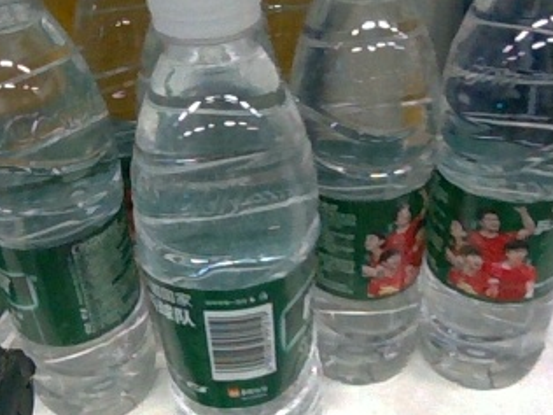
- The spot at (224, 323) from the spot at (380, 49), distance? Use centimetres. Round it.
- 12 centimetres
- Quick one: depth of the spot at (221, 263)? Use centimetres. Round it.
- 21 centimetres
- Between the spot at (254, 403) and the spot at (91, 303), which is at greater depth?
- The spot at (91, 303)
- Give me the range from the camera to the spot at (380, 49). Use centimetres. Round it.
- 26 centimetres
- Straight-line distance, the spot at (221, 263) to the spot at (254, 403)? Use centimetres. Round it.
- 6 centimetres
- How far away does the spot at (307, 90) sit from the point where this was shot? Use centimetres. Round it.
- 27 centimetres
